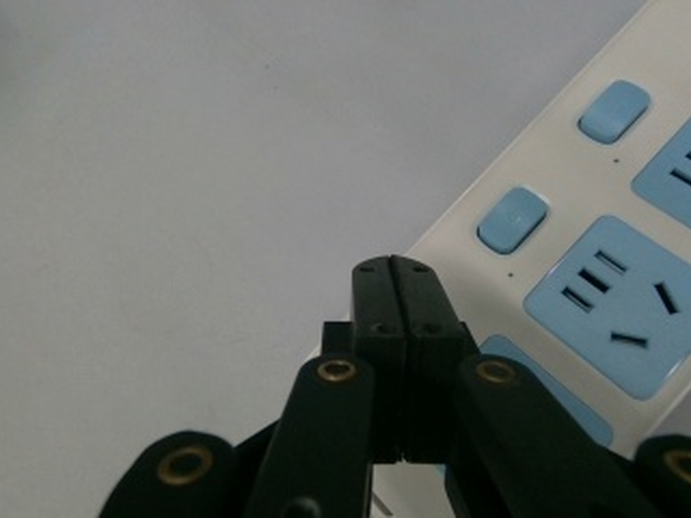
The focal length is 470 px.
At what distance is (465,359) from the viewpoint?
7.4 centimetres

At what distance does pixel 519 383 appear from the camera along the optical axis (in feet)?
0.23

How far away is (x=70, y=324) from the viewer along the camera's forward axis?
7.05 inches

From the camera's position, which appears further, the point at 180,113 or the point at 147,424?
the point at 180,113

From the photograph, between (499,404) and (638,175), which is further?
(638,175)

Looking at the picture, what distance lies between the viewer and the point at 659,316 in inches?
4.29

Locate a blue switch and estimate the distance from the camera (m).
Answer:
(512,221), 0.121 m

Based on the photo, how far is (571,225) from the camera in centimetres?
12.0

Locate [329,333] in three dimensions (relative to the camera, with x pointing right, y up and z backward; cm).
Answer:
(-0.3, -1.5, -9.3)

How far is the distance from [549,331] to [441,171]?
69 mm

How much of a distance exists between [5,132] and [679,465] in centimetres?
28.2

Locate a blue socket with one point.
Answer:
(629, 303)

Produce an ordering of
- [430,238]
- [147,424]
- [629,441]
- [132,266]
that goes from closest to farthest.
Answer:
[629,441] < [430,238] < [147,424] < [132,266]

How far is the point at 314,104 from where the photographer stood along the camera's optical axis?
18.4 cm

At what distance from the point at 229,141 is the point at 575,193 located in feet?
0.42

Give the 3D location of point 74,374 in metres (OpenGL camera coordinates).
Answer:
(-0.100, -0.043, -0.171)

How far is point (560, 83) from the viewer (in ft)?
0.53

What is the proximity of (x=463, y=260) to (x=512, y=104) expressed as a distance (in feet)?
0.23

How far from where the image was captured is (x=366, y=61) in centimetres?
18.4
